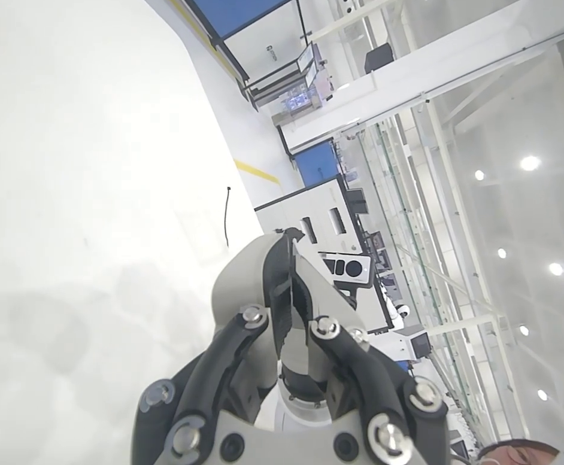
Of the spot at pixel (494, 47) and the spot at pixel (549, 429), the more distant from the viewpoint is the spot at pixel (549, 429).
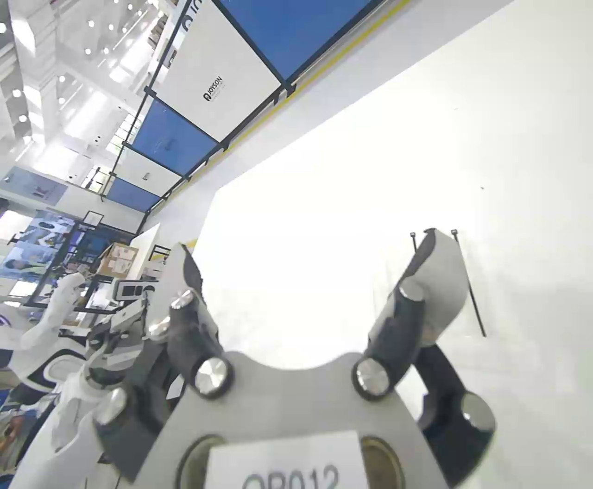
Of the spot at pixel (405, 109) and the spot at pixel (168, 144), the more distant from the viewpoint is the spot at pixel (168, 144).
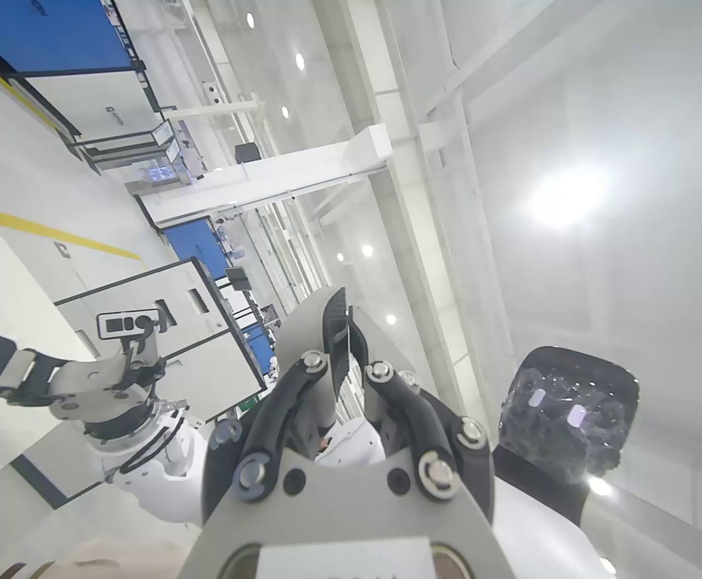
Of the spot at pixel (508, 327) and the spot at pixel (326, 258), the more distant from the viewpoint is the spot at pixel (326, 258).
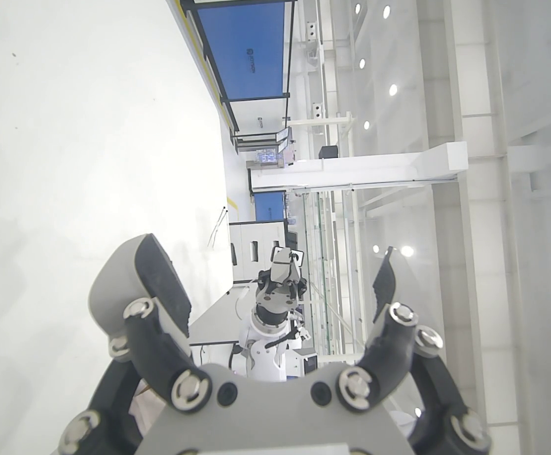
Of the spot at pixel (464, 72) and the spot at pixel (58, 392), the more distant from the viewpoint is the spot at pixel (464, 72).
